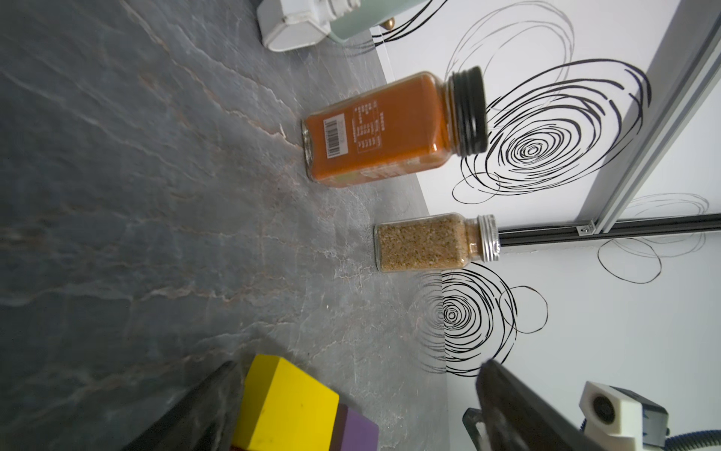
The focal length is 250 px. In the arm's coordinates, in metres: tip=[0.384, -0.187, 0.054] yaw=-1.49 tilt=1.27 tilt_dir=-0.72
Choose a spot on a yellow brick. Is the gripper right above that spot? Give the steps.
Yellow brick: at (285, 406)
Where the gripper would land: (283, 362)
Error right in the picture ≈ 0.004 m
Error up in the picture ≈ -0.016 m
Picture right, in the arm's axes = (cos(yaw), sin(yaw)) = (cos(-1.49), sin(-1.49)) = (0.081, -0.997)
Picture up, in the arm's axes = (-sin(yaw), cos(yaw)) = (0.997, 0.081)
Move = error right × picture right + error up × picture up = 0.004 × (0.081, -0.997) + (-0.016) × (0.997, 0.081) = (-0.016, -0.005) m
Target = tip + move = (0.384, -0.187) + (-0.016, -0.005) = (0.368, -0.192) m
Length of the move = √((-0.016)² + (-0.005)²) = 0.017 m
Lined up (within 0.02 m)? 0.017 < 0.02, so yes
